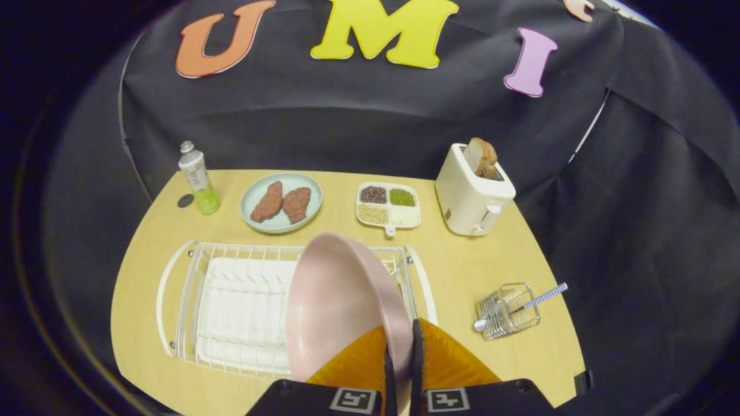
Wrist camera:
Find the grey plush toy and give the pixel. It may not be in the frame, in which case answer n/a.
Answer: n/a
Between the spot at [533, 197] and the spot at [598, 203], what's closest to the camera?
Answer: the spot at [598, 203]
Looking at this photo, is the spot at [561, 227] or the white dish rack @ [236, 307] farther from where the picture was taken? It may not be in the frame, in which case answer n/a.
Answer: the spot at [561, 227]
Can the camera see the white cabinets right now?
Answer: no
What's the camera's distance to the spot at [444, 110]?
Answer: 64.4 centimeters
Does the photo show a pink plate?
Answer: yes
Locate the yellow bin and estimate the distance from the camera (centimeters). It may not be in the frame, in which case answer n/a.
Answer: n/a
